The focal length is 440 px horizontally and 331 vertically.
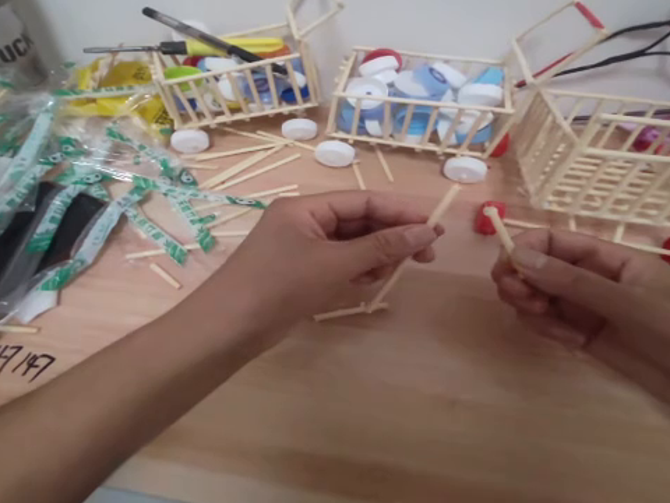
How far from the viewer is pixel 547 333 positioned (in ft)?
0.832

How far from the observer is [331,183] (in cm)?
35.7

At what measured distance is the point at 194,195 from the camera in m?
0.328

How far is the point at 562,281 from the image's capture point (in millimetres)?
221

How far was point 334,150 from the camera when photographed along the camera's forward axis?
339 millimetres

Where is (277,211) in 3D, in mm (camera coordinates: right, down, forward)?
(-30, -27, 228)

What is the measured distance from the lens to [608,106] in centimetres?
32.6

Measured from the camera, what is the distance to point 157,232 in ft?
1.031

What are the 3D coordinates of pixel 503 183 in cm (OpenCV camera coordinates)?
(14.0, -7.6, 37.1)

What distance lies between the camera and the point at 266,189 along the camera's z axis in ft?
1.142

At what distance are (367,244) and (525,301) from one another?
0.294 ft

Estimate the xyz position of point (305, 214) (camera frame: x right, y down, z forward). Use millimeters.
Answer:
(-15, -26, 226)

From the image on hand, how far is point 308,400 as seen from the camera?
27.1 centimetres
